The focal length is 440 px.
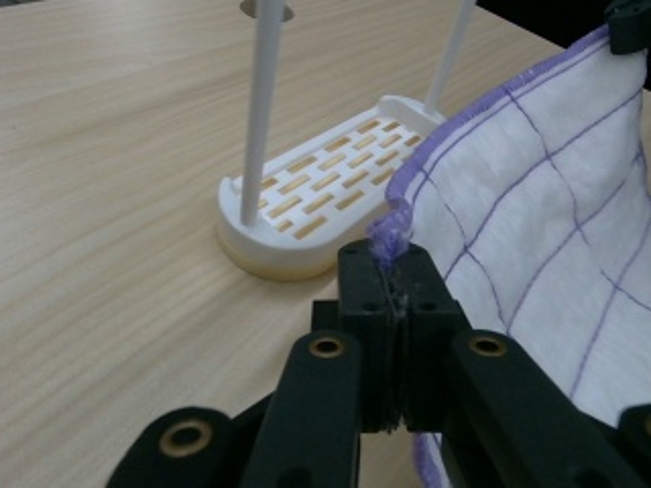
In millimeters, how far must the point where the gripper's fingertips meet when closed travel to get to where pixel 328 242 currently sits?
89

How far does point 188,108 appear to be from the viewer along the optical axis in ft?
0.937

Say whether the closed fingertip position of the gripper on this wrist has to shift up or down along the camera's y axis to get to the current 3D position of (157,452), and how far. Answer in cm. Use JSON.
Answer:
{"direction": "down", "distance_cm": 1.9}

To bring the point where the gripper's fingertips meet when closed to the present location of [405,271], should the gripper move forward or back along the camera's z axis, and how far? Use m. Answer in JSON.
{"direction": "back", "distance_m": 0.018}

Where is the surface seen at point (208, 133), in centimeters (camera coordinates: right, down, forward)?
(-7.1, -6.8, 27.4)

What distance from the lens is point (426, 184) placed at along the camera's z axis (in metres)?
0.164

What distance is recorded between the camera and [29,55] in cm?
29.3

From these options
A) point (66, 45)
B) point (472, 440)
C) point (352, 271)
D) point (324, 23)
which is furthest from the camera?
point (324, 23)

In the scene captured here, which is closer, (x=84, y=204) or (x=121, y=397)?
(x=121, y=397)

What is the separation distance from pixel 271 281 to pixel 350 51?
253mm

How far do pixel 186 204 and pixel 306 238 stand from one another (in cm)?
7.4

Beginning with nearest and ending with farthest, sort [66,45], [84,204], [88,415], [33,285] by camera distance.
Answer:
[88,415] < [33,285] < [84,204] < [66,45]

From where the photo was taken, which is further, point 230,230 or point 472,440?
point 230,230

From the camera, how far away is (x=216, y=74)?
0.318 m

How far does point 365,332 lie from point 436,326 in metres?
0.013

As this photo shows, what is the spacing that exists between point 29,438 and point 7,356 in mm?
34

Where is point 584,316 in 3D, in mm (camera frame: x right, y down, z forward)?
(138, 38, 228)

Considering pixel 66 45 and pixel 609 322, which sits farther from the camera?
pixel 66 45

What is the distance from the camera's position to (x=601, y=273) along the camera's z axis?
0.247 metres

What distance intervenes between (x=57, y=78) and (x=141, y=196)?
12.1 centimetres

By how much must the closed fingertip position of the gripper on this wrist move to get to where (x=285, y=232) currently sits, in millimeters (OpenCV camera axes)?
(-33, -13, 102)

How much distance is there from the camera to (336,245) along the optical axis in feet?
0.681

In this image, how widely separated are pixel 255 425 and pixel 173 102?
0.264 meters

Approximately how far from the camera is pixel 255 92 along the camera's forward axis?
0.145m

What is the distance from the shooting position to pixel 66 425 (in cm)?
15.6

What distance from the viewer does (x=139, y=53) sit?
319mm

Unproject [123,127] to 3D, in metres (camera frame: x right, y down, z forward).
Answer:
(-0.119, -0.069, 0.264)
